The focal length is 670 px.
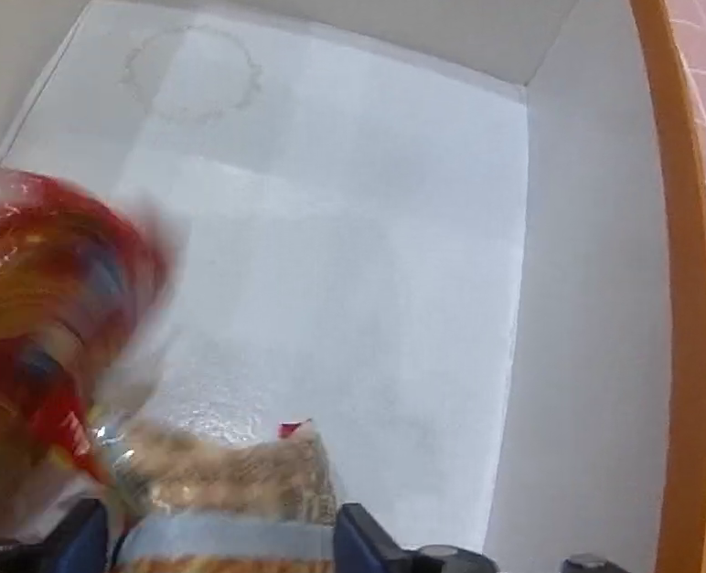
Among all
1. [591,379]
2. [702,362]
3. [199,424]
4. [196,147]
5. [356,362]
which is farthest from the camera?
[196,147]

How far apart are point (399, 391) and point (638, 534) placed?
11.3cm

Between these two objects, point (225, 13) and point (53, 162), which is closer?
point (53, 162)

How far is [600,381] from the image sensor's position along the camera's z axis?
0.574 feet

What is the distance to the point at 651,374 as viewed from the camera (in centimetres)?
15.1

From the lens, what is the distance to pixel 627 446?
0.495 ft

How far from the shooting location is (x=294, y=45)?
29.5 centimetres

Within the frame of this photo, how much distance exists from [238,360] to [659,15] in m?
0.178

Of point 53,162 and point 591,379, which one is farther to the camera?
point 53,162

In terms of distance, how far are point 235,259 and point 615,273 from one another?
5.11 inches

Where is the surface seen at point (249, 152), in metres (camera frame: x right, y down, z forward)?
(-0.039, -0.053, 0.264)

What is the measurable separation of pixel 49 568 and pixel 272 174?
0.642 feet

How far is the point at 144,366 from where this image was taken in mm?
218

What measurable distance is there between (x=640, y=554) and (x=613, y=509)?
0.018 m

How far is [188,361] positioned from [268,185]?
7.7 centimetres

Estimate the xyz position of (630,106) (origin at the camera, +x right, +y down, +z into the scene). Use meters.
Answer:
(0.088, -0.056, 0.197)

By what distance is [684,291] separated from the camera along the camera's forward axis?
14.8 centimetres

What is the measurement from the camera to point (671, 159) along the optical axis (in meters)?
0.167

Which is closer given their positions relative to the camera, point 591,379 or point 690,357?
point 690,357

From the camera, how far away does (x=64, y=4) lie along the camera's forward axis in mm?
259

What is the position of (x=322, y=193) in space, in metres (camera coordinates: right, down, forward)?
(-0.011, -0.036, 0.263)

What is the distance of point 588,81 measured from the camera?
0.774 feet

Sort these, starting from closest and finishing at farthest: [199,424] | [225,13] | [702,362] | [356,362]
[702,362]
[199,424]
[356,362]
[225,13]
